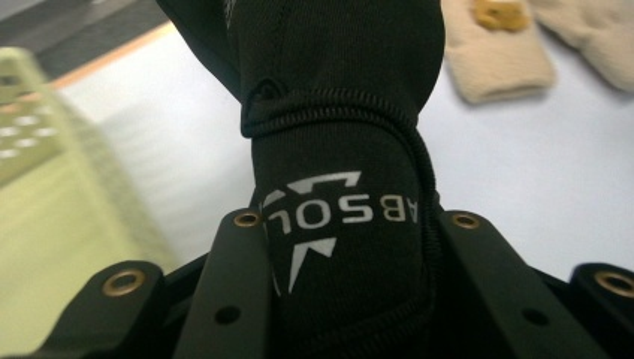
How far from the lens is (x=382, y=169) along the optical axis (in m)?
0.07

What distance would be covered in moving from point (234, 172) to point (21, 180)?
17.3 centimetres

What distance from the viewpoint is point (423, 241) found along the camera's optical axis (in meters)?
0.08

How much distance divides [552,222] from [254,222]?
0.23m

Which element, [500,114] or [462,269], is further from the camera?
[500,114]

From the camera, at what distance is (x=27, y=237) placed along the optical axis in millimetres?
240

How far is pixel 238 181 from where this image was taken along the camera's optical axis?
0.25 metres

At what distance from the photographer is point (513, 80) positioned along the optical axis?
0.821ft

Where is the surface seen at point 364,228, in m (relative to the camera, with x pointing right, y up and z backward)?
(0.009, -0.010, -0.065)

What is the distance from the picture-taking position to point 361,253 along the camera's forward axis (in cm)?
6.4

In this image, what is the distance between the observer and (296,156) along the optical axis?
2.85 inches

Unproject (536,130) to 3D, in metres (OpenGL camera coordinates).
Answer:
(0.175, 0.039, -0.258)

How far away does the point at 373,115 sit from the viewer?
0.07 m

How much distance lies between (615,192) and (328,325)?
281 mm

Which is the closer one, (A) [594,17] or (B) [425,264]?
(B) [425,264]

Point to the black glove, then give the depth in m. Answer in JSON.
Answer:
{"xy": [337, 150], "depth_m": 0.071}

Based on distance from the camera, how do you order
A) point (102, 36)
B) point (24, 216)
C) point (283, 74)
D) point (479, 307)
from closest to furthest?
point (479, 307), point (283, 74), point (24, 216), point (102, 36)

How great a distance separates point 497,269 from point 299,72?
2.43 inches
